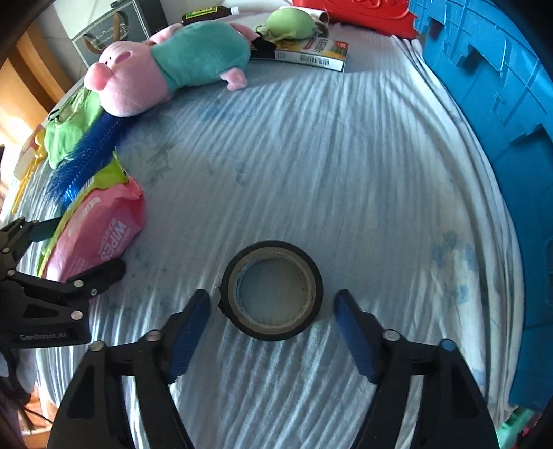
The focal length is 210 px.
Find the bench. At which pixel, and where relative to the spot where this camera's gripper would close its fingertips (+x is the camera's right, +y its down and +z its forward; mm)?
(346, 173), offset (54, -83, 18)

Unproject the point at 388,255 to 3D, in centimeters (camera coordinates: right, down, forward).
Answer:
(7.7, 1.3, 12.7)

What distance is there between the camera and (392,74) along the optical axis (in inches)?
7.70

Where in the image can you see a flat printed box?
[311, 52]

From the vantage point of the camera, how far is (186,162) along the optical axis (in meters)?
0.16

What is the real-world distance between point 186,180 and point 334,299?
5.42 inches

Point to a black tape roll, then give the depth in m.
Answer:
(272,289), 0.126 m

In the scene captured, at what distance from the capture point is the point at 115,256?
0.13 metres

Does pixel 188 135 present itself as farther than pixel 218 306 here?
Yes

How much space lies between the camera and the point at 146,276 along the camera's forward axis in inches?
5.22

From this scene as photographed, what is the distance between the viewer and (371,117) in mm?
166

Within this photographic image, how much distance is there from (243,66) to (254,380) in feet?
0.92

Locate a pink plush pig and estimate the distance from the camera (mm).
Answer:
[166, 69], 144 mm

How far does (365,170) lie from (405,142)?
2.52 inches

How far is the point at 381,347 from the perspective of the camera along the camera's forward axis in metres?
0.06

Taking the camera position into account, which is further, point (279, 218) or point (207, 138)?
point (207, 138)

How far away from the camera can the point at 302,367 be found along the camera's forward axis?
0.11 m

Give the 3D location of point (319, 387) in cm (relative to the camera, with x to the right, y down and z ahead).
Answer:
(2.9, 9.3, 10.4)

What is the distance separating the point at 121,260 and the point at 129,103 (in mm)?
157

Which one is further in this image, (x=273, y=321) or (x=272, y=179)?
(x=272, y=179)

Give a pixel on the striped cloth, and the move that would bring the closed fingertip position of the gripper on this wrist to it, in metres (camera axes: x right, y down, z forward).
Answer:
(346, 155), offset (0.057, -0.100, 0.023)

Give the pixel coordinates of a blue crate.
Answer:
(491, 138)

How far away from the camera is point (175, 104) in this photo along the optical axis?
0.19 metres
